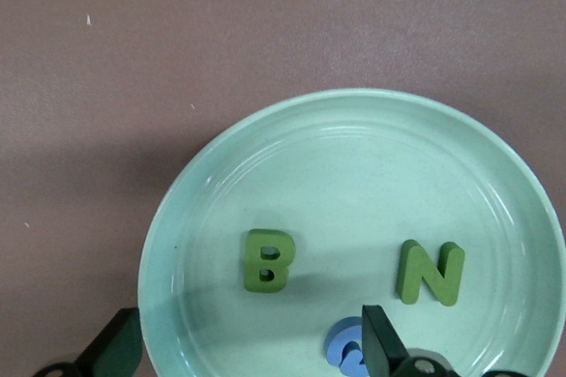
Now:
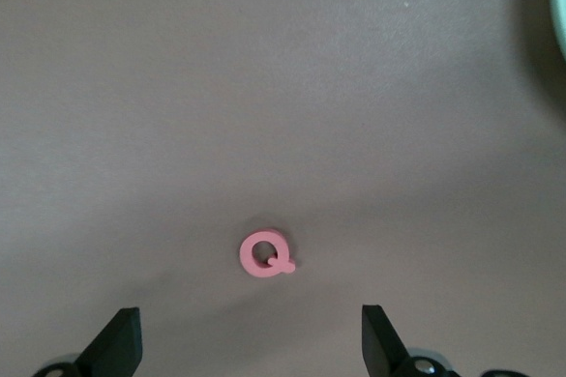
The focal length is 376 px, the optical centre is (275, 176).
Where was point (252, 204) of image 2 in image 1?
out of view
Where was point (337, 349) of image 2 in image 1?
out of view
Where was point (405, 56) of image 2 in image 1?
[18, 279]
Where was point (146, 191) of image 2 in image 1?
out of view
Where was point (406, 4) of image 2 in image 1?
[25, 224]
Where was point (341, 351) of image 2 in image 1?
out of view
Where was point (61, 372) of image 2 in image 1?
on the gripper
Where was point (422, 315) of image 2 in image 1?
out of view
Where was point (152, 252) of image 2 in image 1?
out of view
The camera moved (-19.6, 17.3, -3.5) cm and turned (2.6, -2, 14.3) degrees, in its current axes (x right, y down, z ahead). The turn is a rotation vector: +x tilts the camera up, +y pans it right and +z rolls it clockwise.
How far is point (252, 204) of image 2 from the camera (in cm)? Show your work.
Match in image 1: out of view, so can't triangulate
Estimated depth: about 25.3 cm
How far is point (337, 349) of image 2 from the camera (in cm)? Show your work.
Match in image 1: out of view, so can't triangulate
Estimated depth: about 26.6 cm
